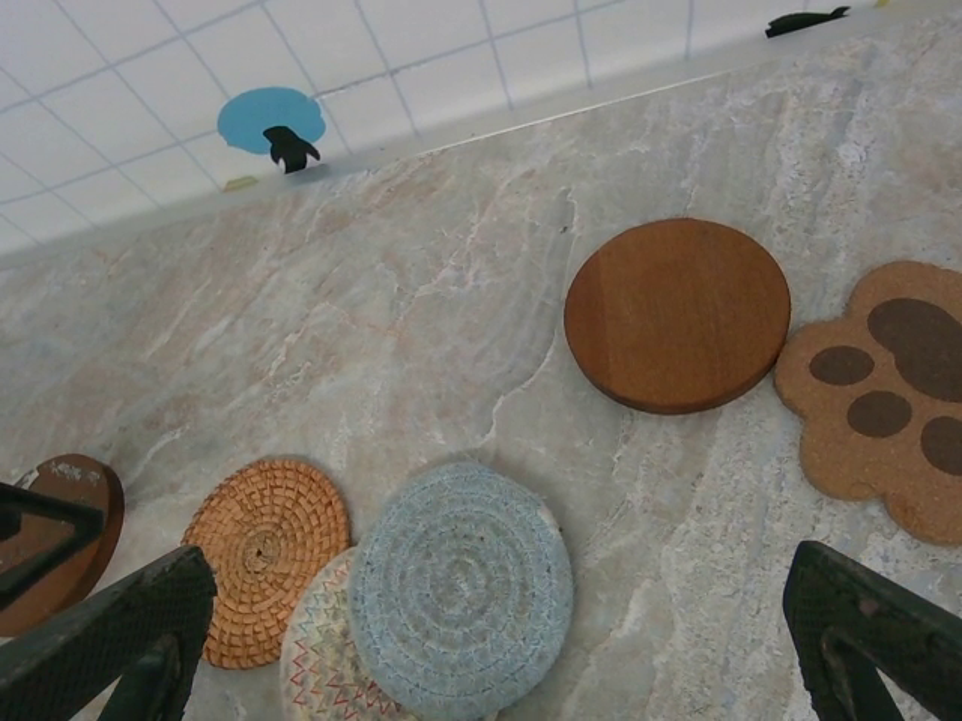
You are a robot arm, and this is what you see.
[INFO] forward TCP travel left to the paw-shaped cork coaster near (886, 394): 0.149 metres
[INFO] the blue-grey woven coaster near (462, 586) approach-axis distance ahead of gripper: 0.119 metres
[INFO] the paw-shaped cork coaster near (886, 394) lateral side vs the fingertips: right
[INFO] claw alignment to the blue-grey woven coaster near (462, 586): left by 0.014 metres, then down by 0.130 metres
[INFO] side offset from the gripper to the round wooden coaster near (677, 313): right by 0.089 metres
[INFO] L/R offset from the jaws to the zigzag coaster near (335, 664): left by 0.072 metres
[INFO] Vertical direction from the tool axis to the zigzag coaster near (335, 664) in wrist view: down
